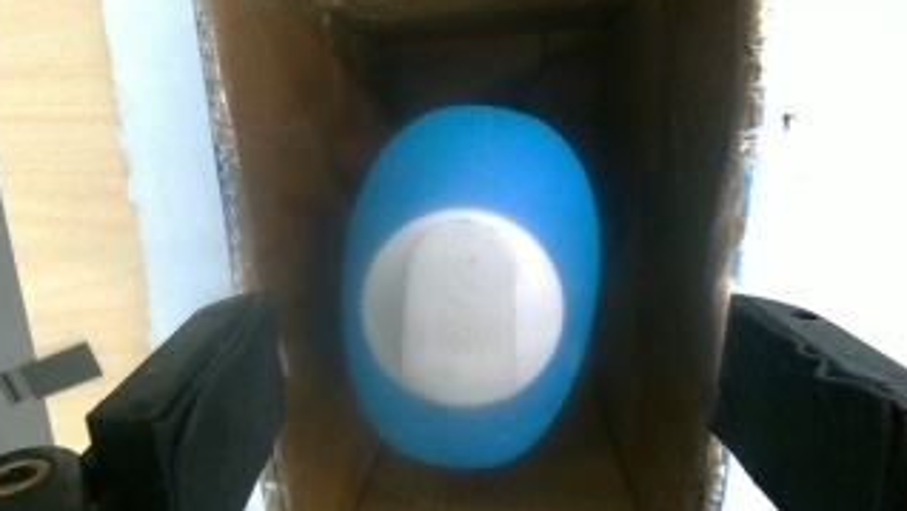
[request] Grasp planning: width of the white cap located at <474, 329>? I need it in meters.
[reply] 0.031 meters
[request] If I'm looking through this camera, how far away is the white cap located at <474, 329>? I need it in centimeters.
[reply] 9.5 centimeters
